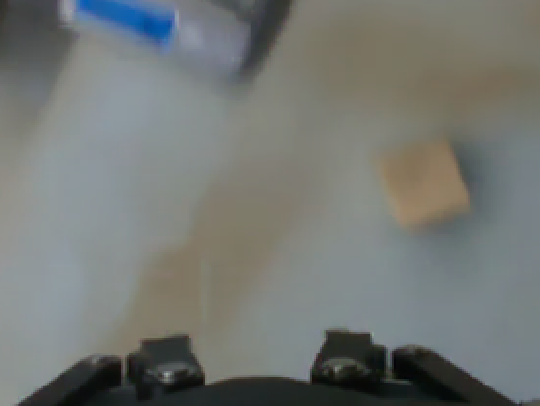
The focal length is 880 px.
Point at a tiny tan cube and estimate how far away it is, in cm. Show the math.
Position in the image: (420, 176)
Edge pixels: (412, 147), (436, 221)
Size in pixels = sqrt((436 - 412)**2 + (221 - 147)**2) = 78 px
Real size ~ 3.2 cm
Depth = focal length * real size / size in pixels = 880 * 3.2 / 78 = 36.1 cm
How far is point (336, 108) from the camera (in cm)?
37.4
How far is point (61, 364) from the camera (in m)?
0.38
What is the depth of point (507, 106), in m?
0.37
